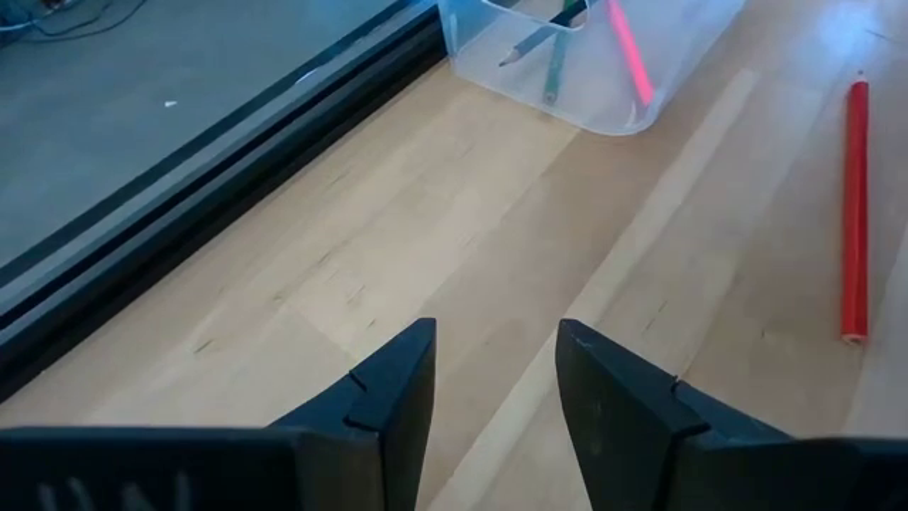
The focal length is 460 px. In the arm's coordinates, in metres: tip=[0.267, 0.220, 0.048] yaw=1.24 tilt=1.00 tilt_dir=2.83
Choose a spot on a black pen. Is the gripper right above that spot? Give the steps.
Black pen: pixel (525, 50)
Where the gripper would land: (495, 423)
Offset right in the picture ≈ 0.023 m
Offset up in the picture ≈ 0.171 m
Picture right, in the arm's axes = (cos(yaw), sin(yaw)) = (cos(1.24), sin(1.24)) = (0.325, 0.946)
Picture up, in the arm's axes = (-sin(yaw), cos(yaw)) = (-0.946, 0.325)
Move = offset right × picture right + offset up × picture up = 0.023 × (0.325, 0.946) + 0.171 × (-0.946, 0.325) = (-0.154, 0.077) m
Target = tip + move = (0.267, 0.220) + (-0.154, 0.077) = (0.113, 0.297) m
Distance to move = √((-0.154)² + 0.077²) = 0.172 m
Lined up (within 0.02 m)? 0.172 ≥ 0.02, so no
